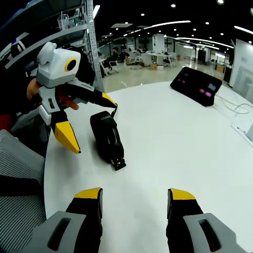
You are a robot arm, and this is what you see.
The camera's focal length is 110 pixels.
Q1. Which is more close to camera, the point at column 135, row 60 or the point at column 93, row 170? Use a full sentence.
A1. Of the point at column 135, row 60 and the point at column 93, row 170, nearest the camera position is the point at column 93, row 170.

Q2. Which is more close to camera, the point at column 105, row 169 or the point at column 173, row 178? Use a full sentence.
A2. Of the point at column 105, row 169 and the point at column 173, row 178, nearest the camera position is the point at column 173, row 178.

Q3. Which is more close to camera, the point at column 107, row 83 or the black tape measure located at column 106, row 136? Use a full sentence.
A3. Of the point at column 107, row 83 and the black tape measure located at column 106, row 136, nearest the camera position is the black tape measure located at column 106, row 136.

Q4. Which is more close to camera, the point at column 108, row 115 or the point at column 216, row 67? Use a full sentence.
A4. Of the point at column 108, row 115 and the point at column 216, row 67, nearest the camera position is the point at column 108, row 115.

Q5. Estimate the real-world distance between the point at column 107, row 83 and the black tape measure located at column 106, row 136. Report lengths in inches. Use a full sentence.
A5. The segment joining the point at column 107, row 83 and the black tape measure located at column 106, row 136 has a length of 117.2 inches.

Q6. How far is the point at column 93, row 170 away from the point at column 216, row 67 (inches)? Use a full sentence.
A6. In the real scene, the point at column 93, row 170 and the point at column 216, row 67 are separated by 233.9 inches, point to point.

